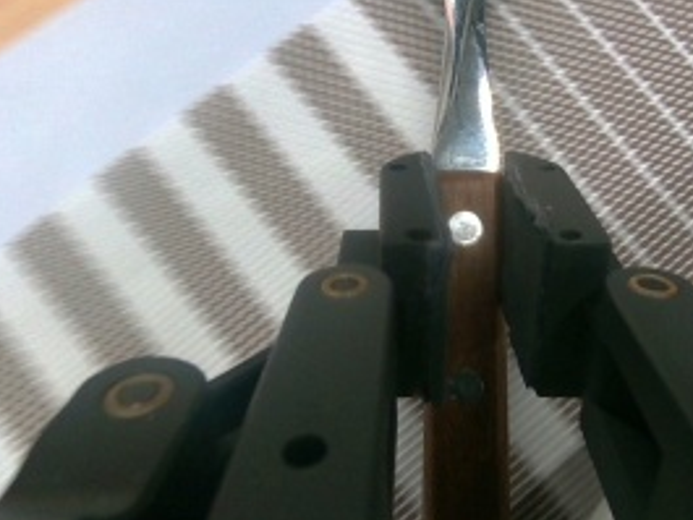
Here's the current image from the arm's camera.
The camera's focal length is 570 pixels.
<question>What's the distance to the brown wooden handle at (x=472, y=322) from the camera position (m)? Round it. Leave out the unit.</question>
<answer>0.10</answer>
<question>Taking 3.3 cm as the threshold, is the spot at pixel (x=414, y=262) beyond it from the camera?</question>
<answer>Yes.</answer>
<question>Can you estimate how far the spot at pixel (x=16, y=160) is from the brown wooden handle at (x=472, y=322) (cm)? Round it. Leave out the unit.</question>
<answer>10</answer>
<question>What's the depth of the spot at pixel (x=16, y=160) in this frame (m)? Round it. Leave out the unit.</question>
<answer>0.13</answer>
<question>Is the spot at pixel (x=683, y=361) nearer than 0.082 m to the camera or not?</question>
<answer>Yes.</answer>
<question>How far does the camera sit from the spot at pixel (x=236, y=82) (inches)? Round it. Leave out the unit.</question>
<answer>5</answer>
